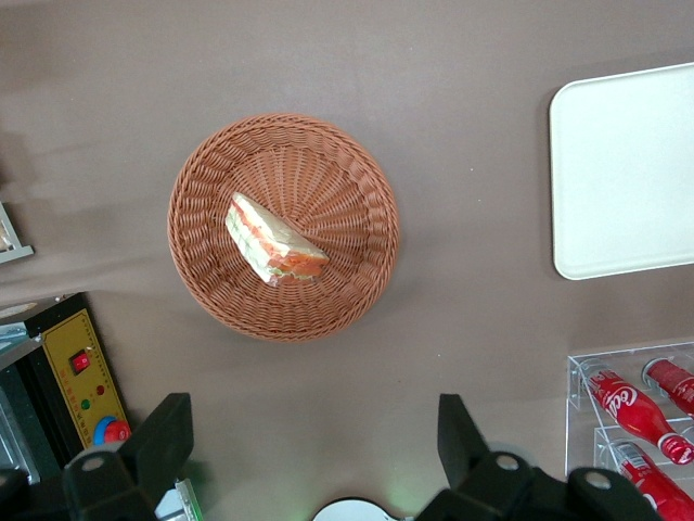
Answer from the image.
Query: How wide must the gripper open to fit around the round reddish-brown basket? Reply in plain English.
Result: Somewhere near 0.292 m.
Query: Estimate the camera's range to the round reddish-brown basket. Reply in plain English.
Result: It's roughly 0.555 m from the lens.
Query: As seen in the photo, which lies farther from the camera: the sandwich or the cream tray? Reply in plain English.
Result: The cream tray, by depth.
